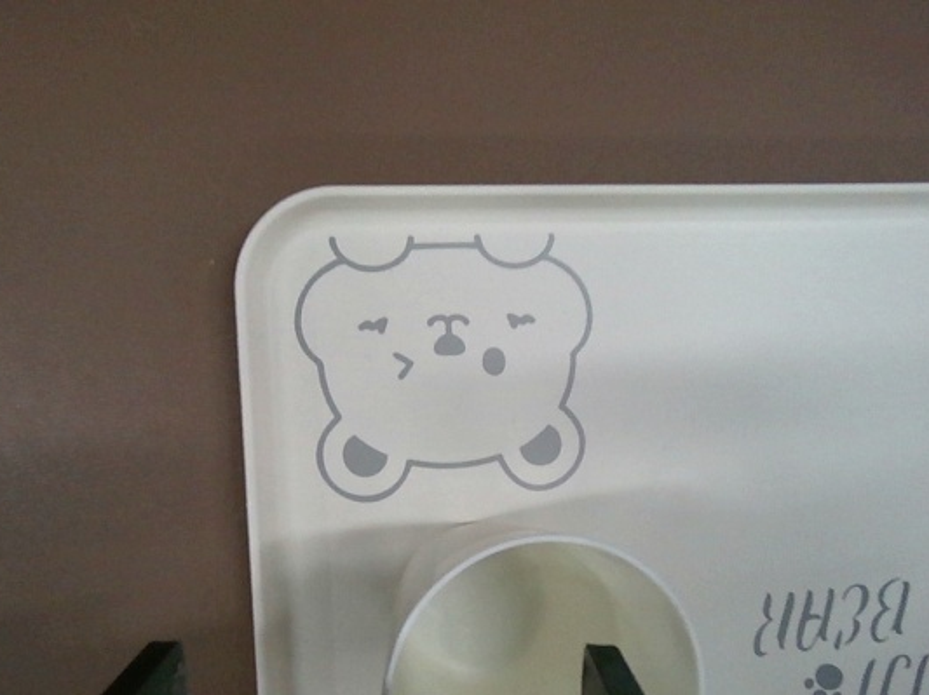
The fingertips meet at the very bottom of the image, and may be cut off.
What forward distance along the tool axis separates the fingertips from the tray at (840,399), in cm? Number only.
9.6
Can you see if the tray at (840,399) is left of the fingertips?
no
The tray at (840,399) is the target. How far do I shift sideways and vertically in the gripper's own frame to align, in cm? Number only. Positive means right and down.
(16.7, -6.4)
